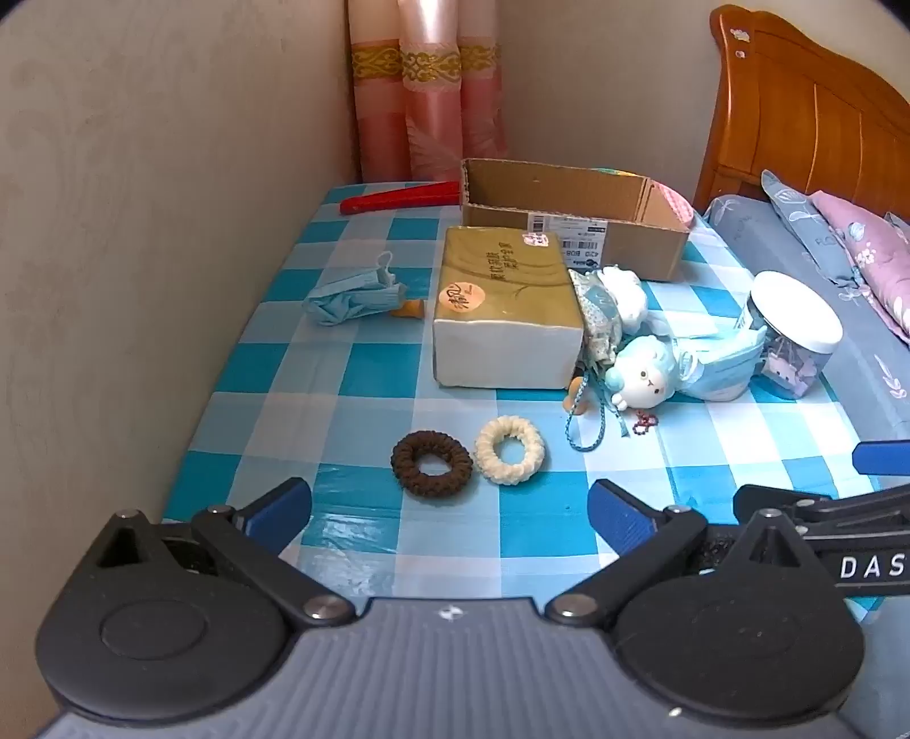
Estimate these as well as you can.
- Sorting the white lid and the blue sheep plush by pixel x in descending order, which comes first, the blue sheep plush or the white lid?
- The white lid.
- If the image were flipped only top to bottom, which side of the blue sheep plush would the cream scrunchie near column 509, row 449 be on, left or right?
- Left.
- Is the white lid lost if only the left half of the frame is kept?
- Yes.
